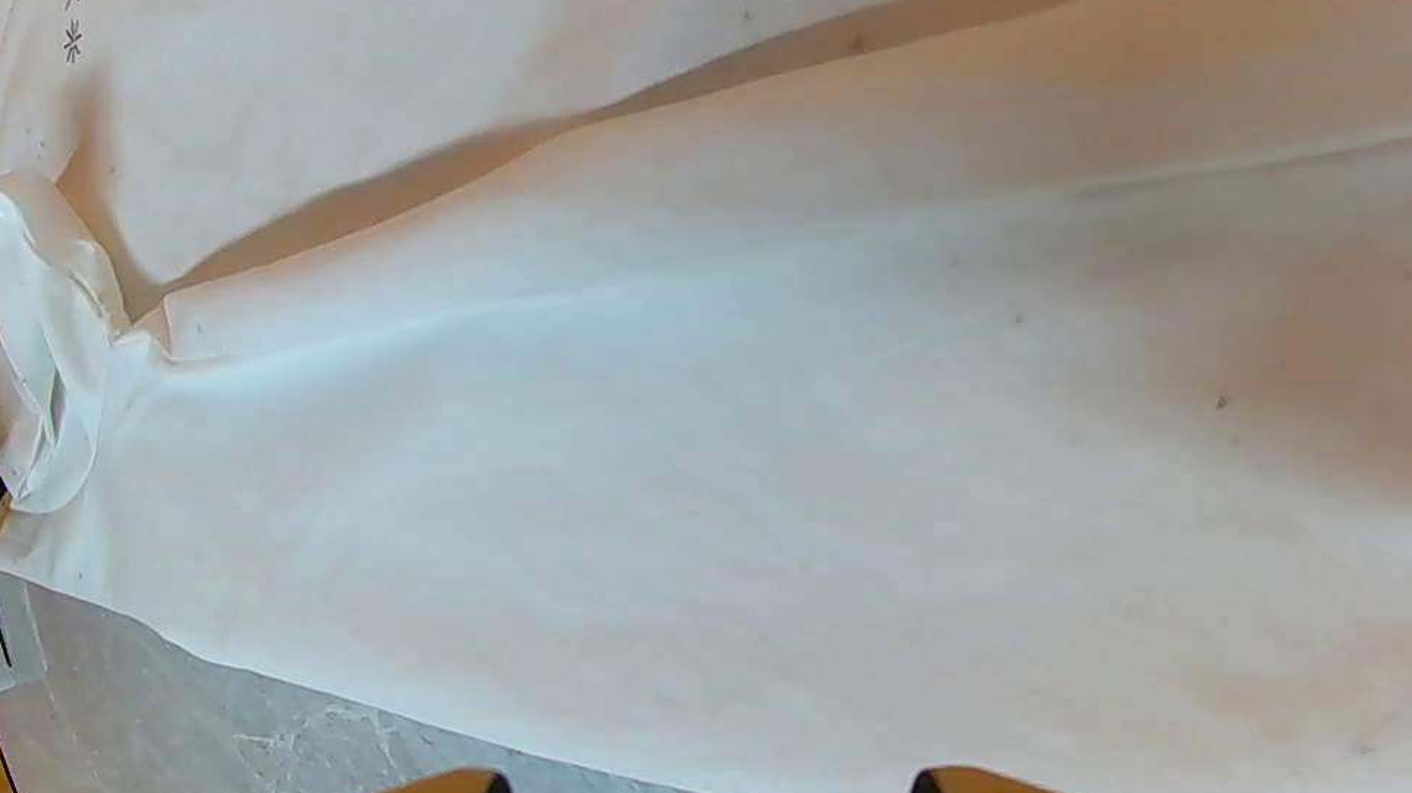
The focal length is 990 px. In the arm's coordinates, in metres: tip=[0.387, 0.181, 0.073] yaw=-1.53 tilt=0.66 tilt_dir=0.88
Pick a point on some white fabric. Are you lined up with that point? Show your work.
White fabric: at (815, 164)
Going straight down, the gripper lands at: (912, 583)
Gap right in the image ≈ -0.015 m
Gap up in the image ≈ 0.065 m
Image right, in the arm's axes = (cos(yaw), sin(yaw)) = (cos(-1.53), sin(-1.53)) = (0.041, -0.999)
Image up, in the arm's axes = (-sin(yaw), cos(yaw)) = (0.999, 0.041)
Move = gap right × image right + gap up × image up = -0.015 × (0.041, -0.999) + 0.065 × (0.999, 0.041) = (0.064, 0.018) m
New position = tip + move = (0.387, 0.181) + (0.064, 0.018) = (0.451, 0.199) m
Distance to move = √(0.064² + 0.018²) = 0.066 m
Lined up (within 0.02 m)? 0.066 ≥ 0.02, so no
